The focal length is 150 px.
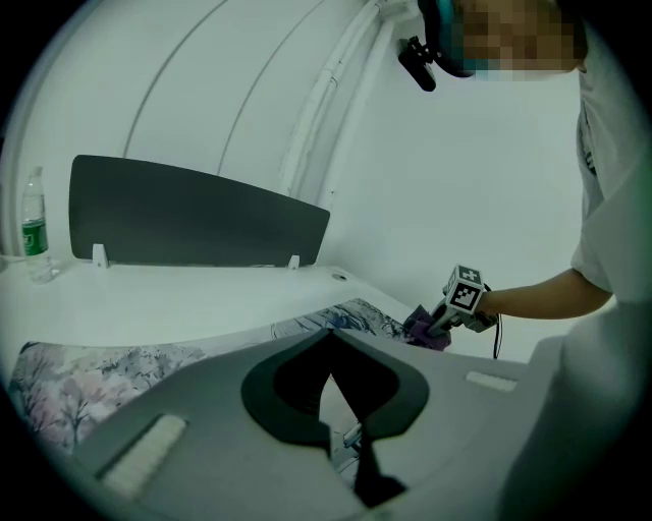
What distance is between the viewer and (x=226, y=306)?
27.5 centimetres

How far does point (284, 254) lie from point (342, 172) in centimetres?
44.3

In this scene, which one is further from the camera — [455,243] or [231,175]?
[455,243]

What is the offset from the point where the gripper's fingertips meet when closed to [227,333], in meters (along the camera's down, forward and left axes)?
(0.077, 0.107, 0.179)

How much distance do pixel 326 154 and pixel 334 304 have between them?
2.121 ft

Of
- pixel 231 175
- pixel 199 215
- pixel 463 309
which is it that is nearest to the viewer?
pixel 463 309

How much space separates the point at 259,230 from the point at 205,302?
254mm

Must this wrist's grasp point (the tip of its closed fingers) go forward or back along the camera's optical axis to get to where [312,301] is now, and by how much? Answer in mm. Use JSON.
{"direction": "forward", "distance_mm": 298}

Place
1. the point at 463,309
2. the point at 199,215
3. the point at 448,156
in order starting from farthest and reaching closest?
the point at 448,156 → the point at 199,215 → the point at 463,309

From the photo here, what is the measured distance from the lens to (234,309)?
0.28 m

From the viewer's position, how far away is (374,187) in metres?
0.68

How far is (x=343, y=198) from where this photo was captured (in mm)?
739

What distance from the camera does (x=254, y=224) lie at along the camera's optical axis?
1.376 ft

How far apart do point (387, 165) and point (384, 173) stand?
0.04 meters

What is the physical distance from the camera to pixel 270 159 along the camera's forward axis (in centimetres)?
48.8

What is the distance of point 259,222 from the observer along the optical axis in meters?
0.43

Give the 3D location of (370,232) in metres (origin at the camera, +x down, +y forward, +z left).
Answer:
(-0.114, 0.704, -0.197)

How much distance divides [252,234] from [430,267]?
26.02 inches

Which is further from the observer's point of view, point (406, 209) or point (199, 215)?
point (406, 209)

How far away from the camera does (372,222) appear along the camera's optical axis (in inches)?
27.35

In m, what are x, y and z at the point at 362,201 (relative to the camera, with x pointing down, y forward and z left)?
(-0.269, 0.721, -0.166)

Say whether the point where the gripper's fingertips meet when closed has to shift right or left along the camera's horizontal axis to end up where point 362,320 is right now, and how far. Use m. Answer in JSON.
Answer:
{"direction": "right", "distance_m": 0.083}

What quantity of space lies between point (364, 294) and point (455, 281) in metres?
0.34

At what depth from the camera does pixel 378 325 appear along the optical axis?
1.270ft

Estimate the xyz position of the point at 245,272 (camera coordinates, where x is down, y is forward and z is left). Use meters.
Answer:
(0.048, 0.438, 0.257)

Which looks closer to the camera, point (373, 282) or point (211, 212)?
point (211, 212)

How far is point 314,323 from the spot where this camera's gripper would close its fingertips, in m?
0.24
